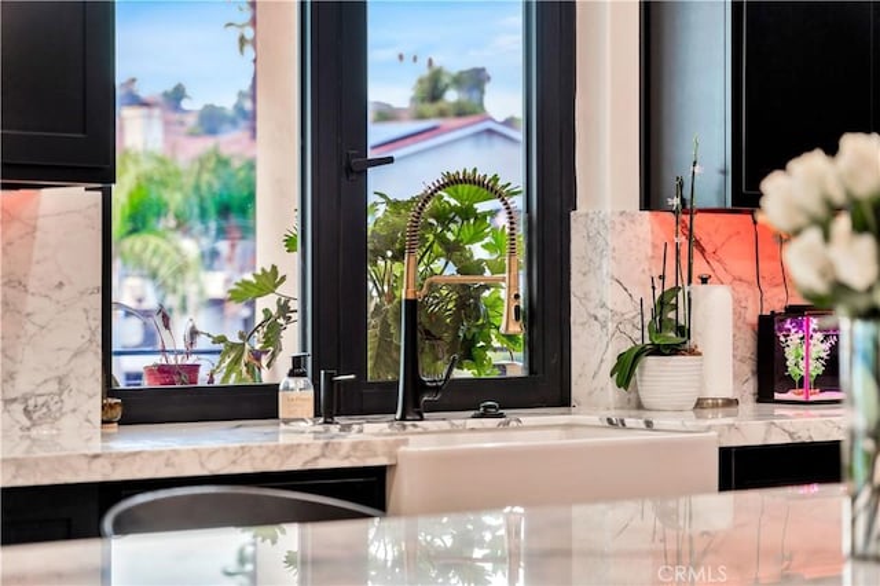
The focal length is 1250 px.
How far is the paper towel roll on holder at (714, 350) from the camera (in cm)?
345.7
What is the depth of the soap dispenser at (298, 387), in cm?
307.8
